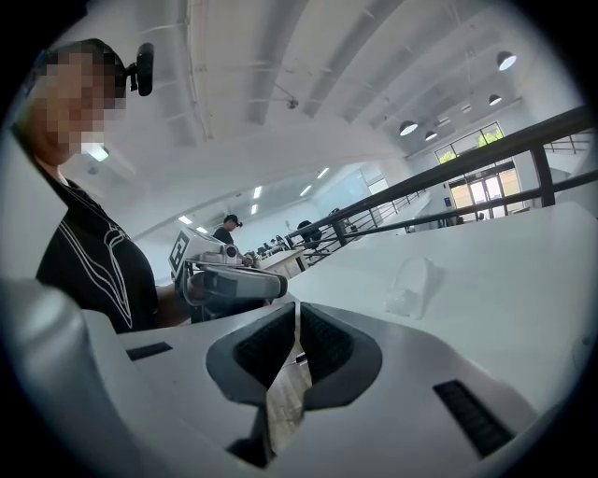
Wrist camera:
How far back from the lens is the surface at (x=176, y=187)?
2.27 m
How far back from the lens is the surface at (x=211, y=269)?
0.16 m
How far back from the lens is the surface at (x=285, y=111)?
2.84 m
How far back from the lens is the surface at (x=377, y=175)?
5.30 m
How far back from the lens is the surface at (x=200, y=166)?
2.44 m
